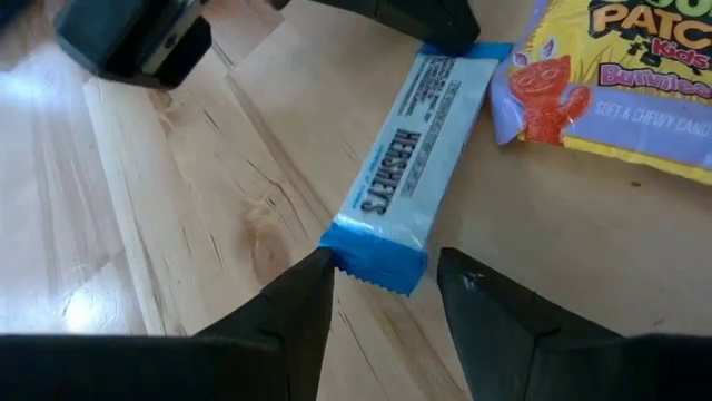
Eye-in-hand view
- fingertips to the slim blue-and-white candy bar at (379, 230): 1.3 centimetres.
